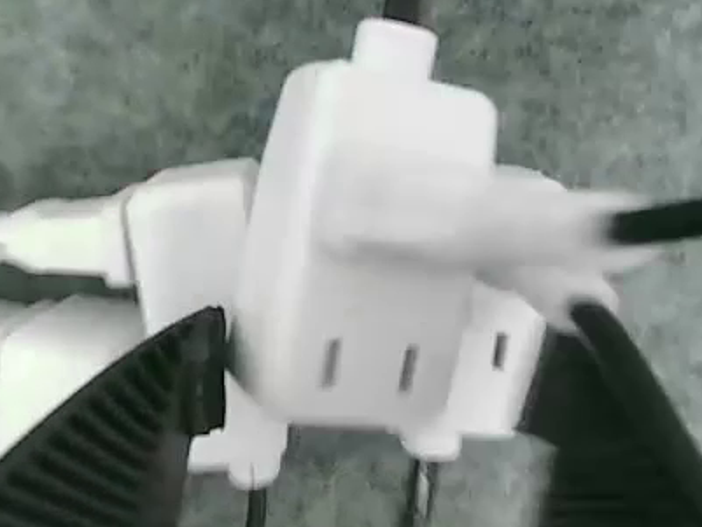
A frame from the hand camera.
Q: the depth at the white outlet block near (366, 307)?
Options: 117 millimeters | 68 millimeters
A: 117 millimeters
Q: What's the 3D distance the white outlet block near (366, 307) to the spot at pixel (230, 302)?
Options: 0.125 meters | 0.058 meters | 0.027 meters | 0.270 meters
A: 0.027 meters
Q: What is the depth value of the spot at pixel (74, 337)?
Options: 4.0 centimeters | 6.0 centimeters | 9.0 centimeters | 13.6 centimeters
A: 13.6 centimeters
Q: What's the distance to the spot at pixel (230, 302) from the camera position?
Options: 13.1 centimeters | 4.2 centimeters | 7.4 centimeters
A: 13.1 centimeters
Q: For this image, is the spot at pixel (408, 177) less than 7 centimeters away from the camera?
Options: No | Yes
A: No
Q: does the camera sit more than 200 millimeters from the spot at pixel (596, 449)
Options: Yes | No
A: No
